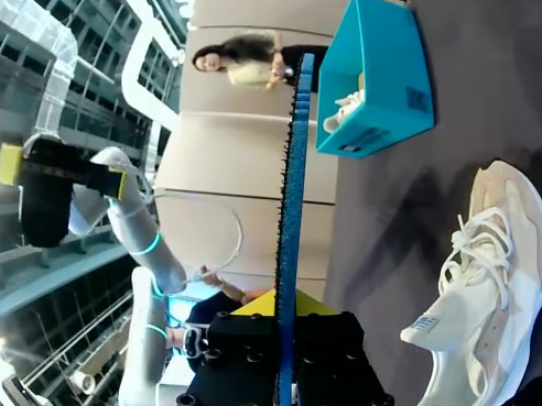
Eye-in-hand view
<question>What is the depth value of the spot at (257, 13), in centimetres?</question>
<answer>Approximately 146.6 centimetres.</answer>
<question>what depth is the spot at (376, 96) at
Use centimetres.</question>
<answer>Approximately 30.3 centimetres.</answer>
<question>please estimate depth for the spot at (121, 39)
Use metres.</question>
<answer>Approximately 3.107 metres.</answer>
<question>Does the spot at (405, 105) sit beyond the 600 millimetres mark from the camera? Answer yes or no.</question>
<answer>No.</answer>
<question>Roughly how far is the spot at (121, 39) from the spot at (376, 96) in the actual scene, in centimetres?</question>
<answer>Approximately 537.3 centimetres.</answer>
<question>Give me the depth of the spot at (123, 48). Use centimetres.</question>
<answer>Approximately 327.5 centimetres.</answer>
